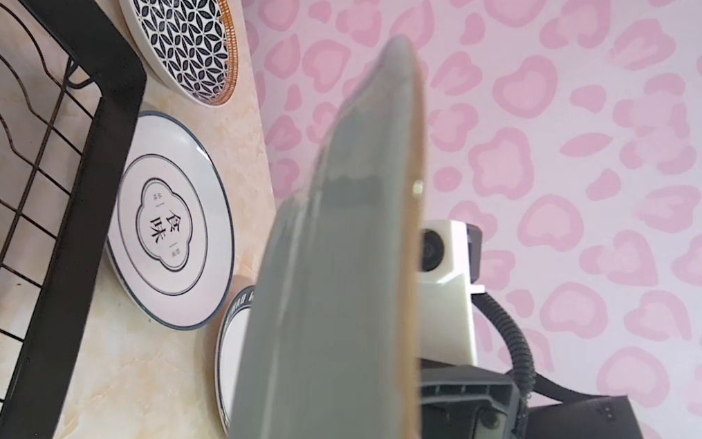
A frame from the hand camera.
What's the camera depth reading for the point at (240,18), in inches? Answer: about 27.8 inches
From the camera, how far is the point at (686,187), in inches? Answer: about 25.1 inches
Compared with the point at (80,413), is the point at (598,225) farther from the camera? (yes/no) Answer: yes
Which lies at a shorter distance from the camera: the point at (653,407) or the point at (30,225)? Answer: the point at (30,225)
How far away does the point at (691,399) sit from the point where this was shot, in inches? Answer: about 25.0 inches
